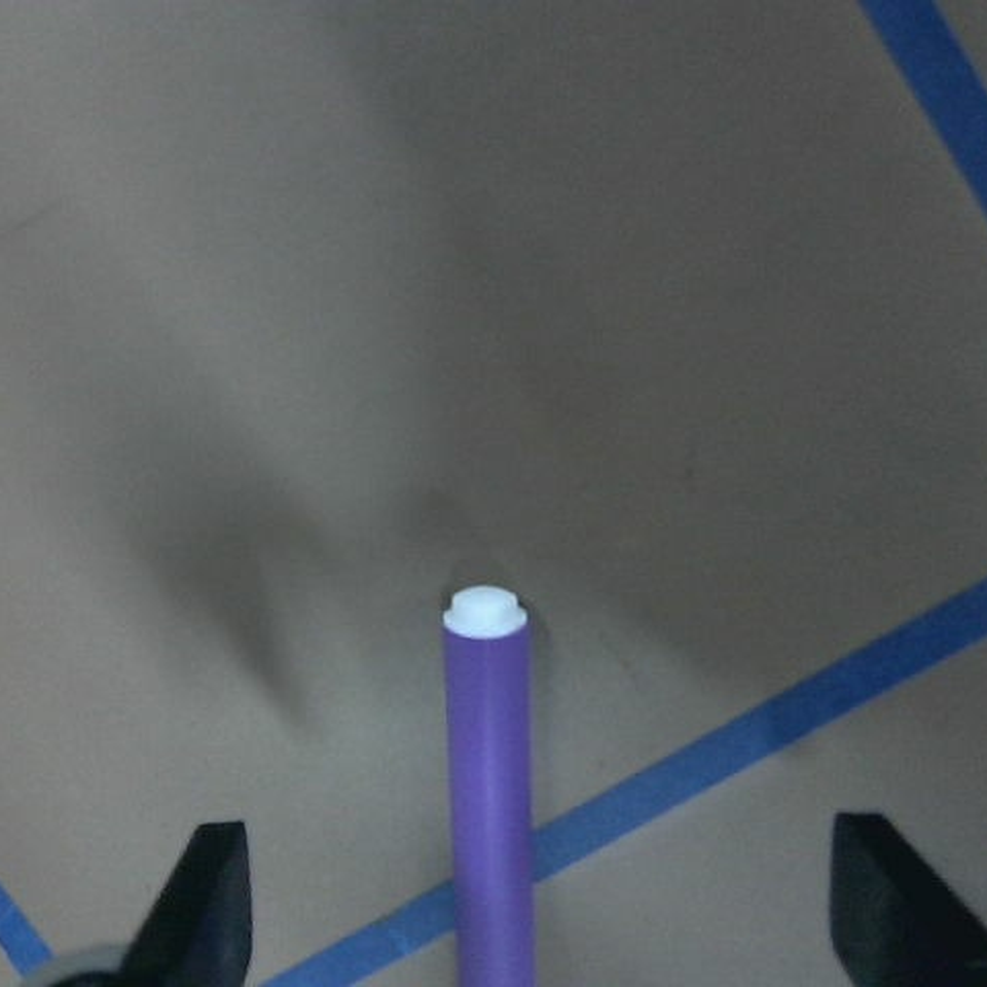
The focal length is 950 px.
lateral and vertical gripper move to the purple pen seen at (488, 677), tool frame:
left: 0.7 cm, then up: 2.4 cm
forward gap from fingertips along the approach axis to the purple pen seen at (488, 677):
1.4 cm
